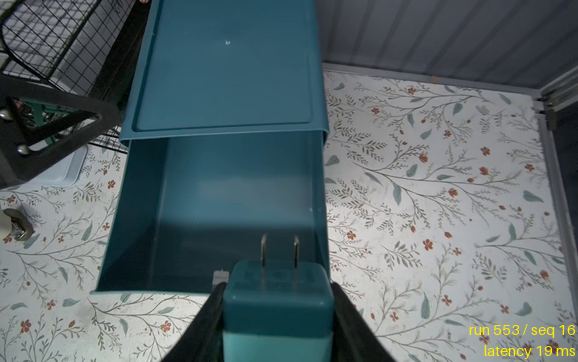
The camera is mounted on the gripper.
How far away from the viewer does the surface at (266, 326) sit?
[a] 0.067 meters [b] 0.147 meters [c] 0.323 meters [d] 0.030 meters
[a]
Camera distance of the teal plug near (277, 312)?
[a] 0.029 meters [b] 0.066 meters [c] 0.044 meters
[b]
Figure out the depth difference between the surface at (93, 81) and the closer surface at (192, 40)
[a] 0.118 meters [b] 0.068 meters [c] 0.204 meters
[b]
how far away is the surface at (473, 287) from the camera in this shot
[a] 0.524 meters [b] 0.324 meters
[b]
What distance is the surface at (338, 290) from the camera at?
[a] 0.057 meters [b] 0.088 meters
[b]
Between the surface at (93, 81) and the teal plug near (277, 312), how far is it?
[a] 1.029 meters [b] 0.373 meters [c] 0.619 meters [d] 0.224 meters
[b]
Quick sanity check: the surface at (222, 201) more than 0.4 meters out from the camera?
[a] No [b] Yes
[a]
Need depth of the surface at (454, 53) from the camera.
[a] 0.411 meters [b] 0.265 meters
[a]
